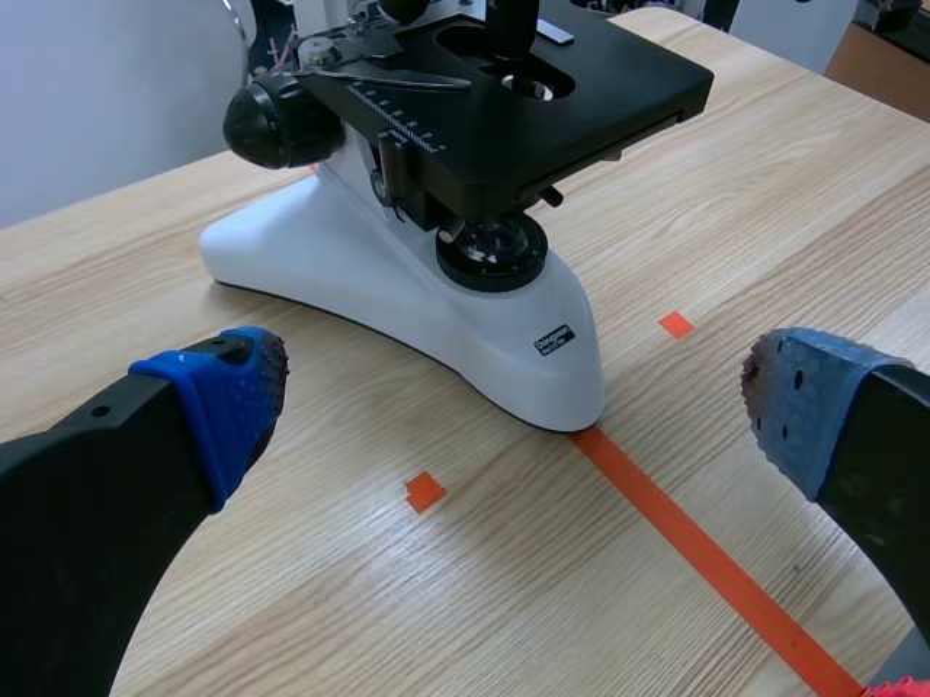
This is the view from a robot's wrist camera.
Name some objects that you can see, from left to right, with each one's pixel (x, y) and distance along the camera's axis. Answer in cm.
1. orange tape strip: [423, 490], 32.6 cm
2. white and black microscope: [433, 129], 22.3 cm
3. orange tape square: [674, 323], 40.7 cm
4. orange tape strip: [813, 664], 27.2 cm

